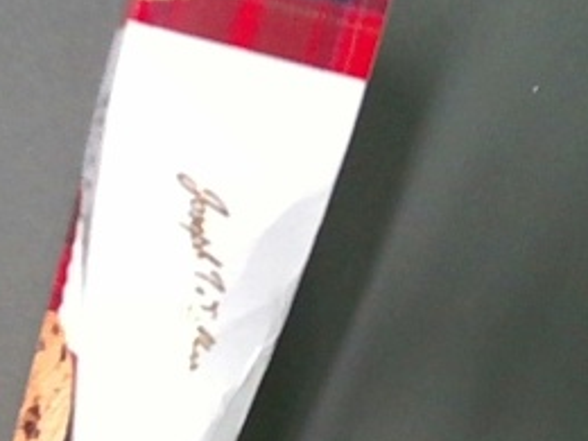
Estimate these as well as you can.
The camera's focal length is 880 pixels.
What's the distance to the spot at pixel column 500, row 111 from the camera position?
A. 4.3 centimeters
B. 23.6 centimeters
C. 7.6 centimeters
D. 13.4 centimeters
B. 23.6 centimeters
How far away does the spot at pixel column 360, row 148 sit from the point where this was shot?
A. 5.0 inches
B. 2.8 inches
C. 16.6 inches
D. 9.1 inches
D. 9.1 inches
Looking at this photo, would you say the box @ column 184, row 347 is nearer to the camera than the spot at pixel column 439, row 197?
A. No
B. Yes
B. Yes
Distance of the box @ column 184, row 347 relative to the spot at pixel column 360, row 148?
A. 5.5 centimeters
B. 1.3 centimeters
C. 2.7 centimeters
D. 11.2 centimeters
D. 11.2 centimeters
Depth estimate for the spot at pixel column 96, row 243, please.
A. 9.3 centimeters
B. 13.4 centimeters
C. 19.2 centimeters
B. 13.4 centimeters
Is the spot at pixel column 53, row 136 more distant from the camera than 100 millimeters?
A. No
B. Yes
B. Yes
